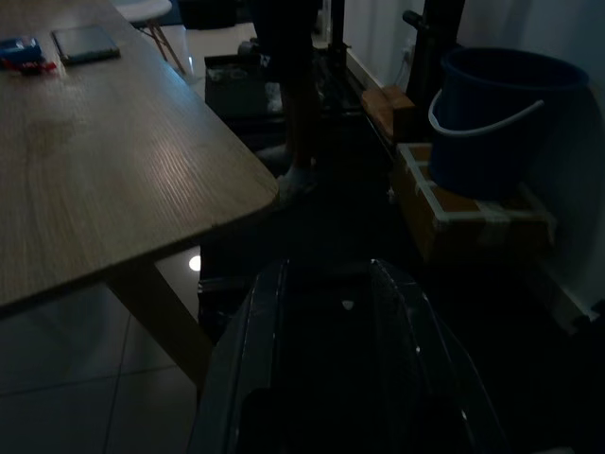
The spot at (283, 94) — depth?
131.9 centimeters from the camera.
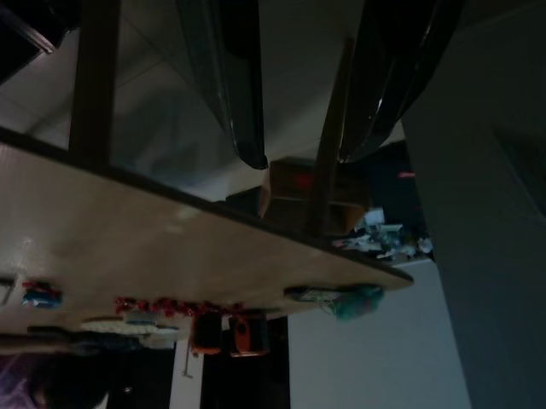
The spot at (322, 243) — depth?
45.8 centimeters from the camera.
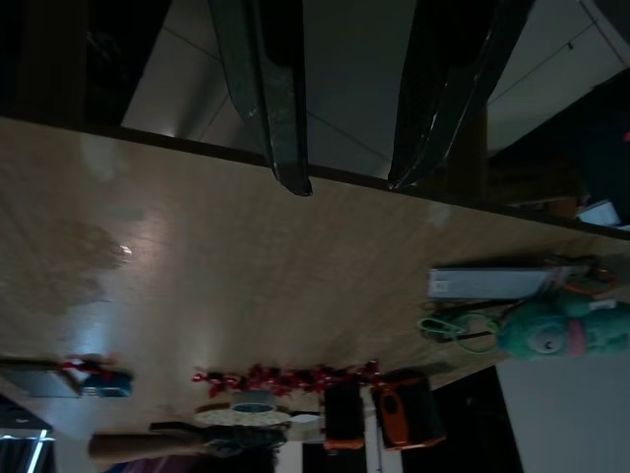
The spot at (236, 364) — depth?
52.0 centimeters from the camera.
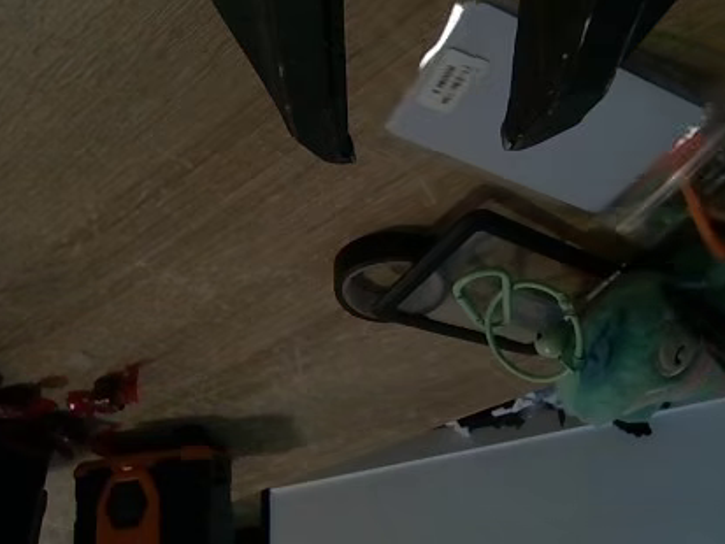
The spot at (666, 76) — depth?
21.4 centimeters from the camera.
